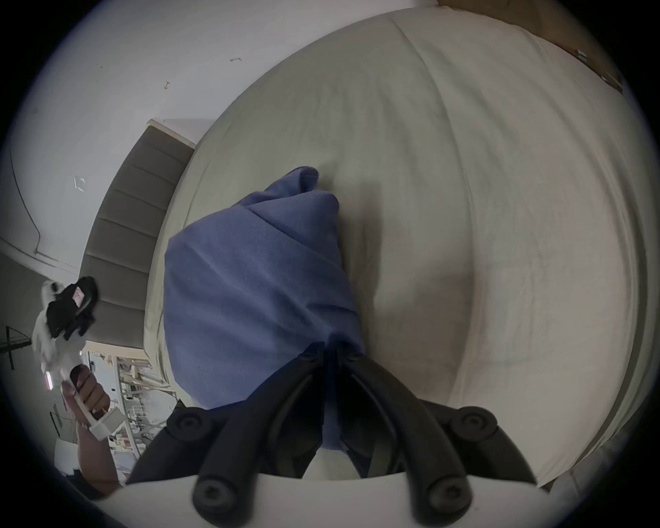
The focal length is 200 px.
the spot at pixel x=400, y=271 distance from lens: 10.3 centimeters
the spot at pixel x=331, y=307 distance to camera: 10.3 centimeters
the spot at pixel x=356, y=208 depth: 12.6 centimeters
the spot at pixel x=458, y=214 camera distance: 9.1 centimeters
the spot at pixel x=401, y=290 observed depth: 10.0 centimeters
